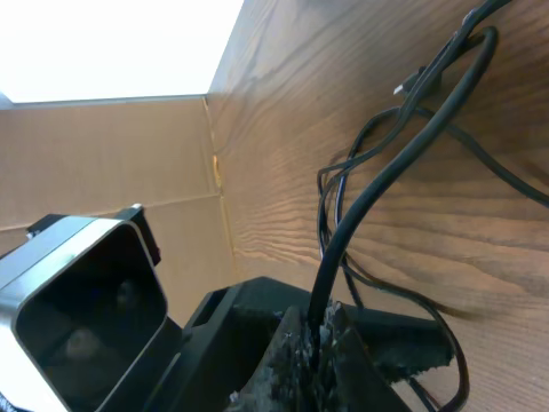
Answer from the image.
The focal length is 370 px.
Q: how far between the point at <508, 69> and the point at <265, 334>
Use centimetres.
A: Approximately 15.9 centimeters.
Q: Okay, the point at <80, 164> versus the point at <183, 338>: which one's closer to the camera?
A: The point at <183, 338>.
Q: Please report the distance between the lens and the point at <63, 333>. Use centimetres.
A: Approximately 10.1 centimeters.
Q: Tell me how far into the scene the point at <265, 334> sits, measured from the camera. Use centimetres.
A: Approximately 14.7 centimeters.
Q: Find the depth of the point at <508, 69>. Use centimetres.
A: Approximately 16.1 centimeters.
Q: How much distance separates the camera from the point at <396, 188>? Use centimetres.
A: Approximately 25.1 centimeters.
Q: Need depth of the point at <175, 115> from the camera. Use centimetres.
A: Approximately 79.9 centimeters.
